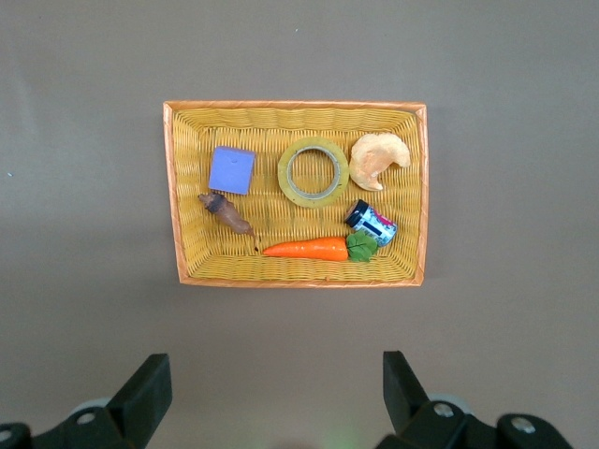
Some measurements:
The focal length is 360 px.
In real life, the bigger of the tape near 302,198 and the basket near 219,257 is the basket.
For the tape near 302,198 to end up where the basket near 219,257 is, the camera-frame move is 14.2 centimeters left, 9.7 centimeters down and 4.8 centimeters forward.
